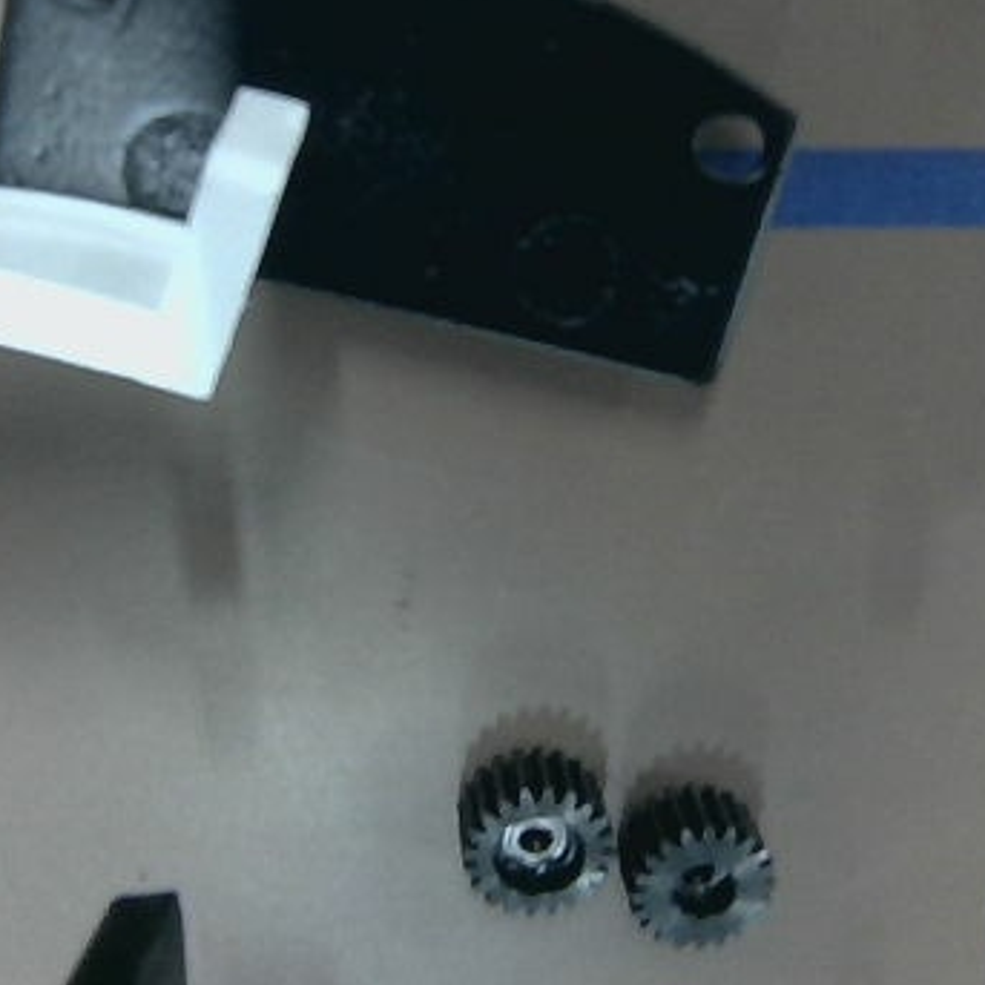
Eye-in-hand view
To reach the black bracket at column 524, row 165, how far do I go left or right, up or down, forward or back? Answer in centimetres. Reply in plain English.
Looks like 0.7 centimeters to the left, 9.0 centimeters up and 0.4 centimeters forward.
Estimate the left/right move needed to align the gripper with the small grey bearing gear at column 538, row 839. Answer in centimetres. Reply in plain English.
0.4 centimeters to the left, roughly.
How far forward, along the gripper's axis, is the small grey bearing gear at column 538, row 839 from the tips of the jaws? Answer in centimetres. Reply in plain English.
It's 3.3 centimeters.
